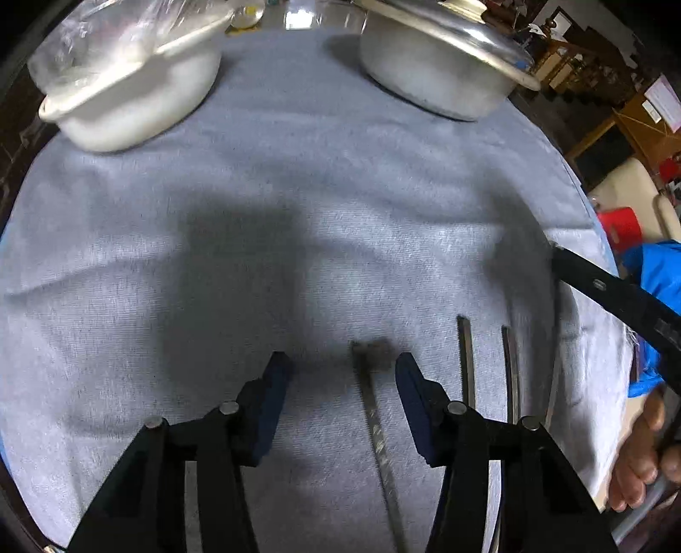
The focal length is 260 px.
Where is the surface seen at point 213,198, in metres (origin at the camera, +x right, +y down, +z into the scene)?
(-0.078, -0.057, 0.139)

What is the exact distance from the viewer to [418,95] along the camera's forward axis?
192mm

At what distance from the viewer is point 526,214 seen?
7.75 inches

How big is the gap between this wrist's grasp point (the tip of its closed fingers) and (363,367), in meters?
0.013

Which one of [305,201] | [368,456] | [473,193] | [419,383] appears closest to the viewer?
[419,383]

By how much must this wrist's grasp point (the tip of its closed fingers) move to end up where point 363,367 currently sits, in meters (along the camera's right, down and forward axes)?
(0.012, 0.004, 0.000)

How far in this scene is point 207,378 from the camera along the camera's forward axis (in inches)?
4.48

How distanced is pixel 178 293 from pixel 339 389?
99 mm

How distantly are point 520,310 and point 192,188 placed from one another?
0.245 meters

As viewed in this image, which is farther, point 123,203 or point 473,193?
point 473,193

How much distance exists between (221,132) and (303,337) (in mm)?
161

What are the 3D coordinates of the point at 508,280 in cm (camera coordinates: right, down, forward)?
(12.6, -0.9, 16.7)

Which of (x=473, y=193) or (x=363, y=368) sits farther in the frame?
(x=473, y=193)

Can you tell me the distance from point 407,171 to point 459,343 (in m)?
0.126

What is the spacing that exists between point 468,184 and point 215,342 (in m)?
0.216

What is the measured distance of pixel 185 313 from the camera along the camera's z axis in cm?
11.9

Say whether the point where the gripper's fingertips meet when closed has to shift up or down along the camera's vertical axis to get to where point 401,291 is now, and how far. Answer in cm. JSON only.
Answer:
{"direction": "up", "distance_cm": 3.5}

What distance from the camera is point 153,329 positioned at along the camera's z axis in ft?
0.371

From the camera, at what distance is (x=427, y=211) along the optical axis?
0.167m

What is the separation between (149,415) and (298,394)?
0.085 metres

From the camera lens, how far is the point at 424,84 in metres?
0.178

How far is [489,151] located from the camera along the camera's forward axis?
213mm

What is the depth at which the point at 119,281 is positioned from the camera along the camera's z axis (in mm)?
114

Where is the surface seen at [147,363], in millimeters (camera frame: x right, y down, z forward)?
(-102, 38, 108)

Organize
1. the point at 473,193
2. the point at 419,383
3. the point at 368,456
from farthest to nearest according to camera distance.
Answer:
the point at 473,193, the point at 368,456, the point at 419,383

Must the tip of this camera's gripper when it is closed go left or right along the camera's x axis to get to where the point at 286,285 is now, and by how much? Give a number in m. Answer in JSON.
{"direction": "left", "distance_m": 0.028}

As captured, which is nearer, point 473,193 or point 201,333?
point 201,333
